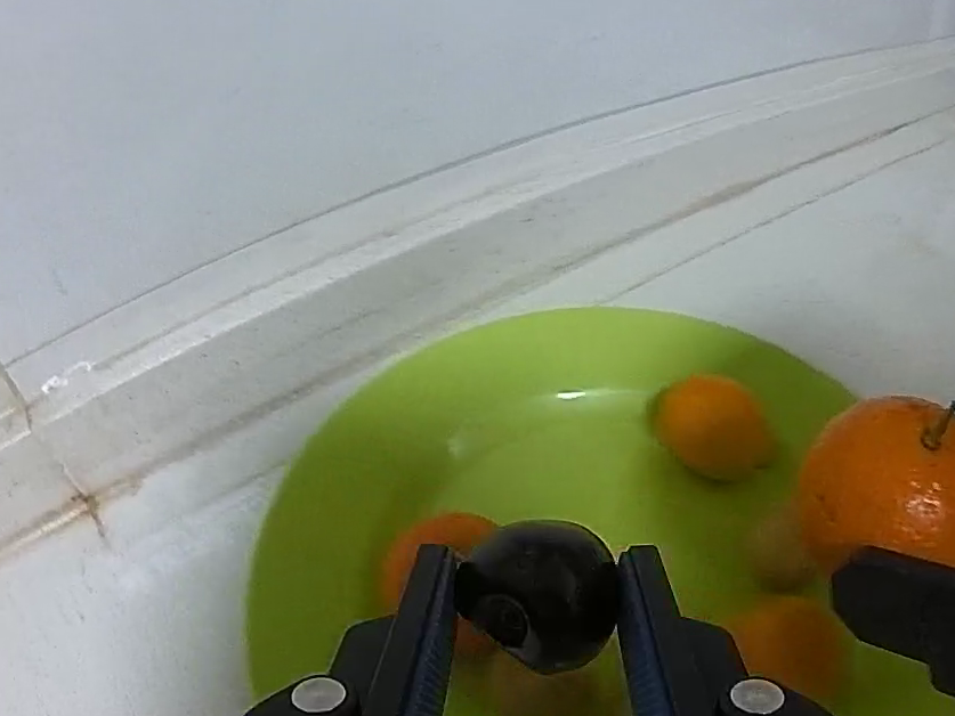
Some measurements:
**Question:** Keeping the held fruit at 790,640 where it is, which way must the dark round fruit at 539,609 be moved to reach it, right or left?
**Answer:** right

**Question:** The dark round fruit at 539,609 wider than 1 cm?
**Answer:** yes

**Question:** Would carrying the held fruit at 790,640 to the dark round fruit at 539,609 move it farther from the camera or closer to the camera?
**Answer:** closer

